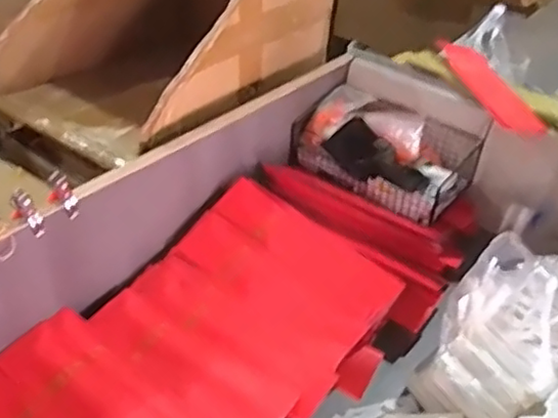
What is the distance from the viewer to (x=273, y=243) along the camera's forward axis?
865 mm

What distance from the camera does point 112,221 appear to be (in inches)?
30.51

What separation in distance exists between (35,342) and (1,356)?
0.129 ft

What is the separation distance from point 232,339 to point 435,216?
376 millimetres

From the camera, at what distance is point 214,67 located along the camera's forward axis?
91.8 centimetres

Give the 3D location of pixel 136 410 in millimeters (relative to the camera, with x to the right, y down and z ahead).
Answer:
(-155, 219, 669)

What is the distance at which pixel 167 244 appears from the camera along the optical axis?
2.944ft

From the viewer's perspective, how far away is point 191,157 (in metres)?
0.852

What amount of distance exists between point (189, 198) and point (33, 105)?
1.212 feet

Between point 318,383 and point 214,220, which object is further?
point 214,220

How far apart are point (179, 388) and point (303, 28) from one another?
2.118 feet

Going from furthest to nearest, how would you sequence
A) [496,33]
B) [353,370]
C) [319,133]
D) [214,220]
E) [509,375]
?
[496,33]
[319,133]
[214,220]
[353,370]
[509,375]

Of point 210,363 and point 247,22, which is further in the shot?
point 247,22

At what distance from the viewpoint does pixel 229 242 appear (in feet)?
2.857

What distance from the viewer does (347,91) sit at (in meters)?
1.066

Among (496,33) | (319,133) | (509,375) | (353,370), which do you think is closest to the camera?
(509,375)

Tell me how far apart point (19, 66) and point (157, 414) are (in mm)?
682

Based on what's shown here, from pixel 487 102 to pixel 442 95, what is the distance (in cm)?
7.4

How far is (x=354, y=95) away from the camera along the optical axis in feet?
3.451

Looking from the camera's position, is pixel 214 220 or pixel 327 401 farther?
pixel 214 220

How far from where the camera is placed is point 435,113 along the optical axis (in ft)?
3.441

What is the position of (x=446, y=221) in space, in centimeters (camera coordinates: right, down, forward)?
(26.5, 2.2, 100.5)

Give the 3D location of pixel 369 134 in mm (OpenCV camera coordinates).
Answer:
(141, -115, 1006)
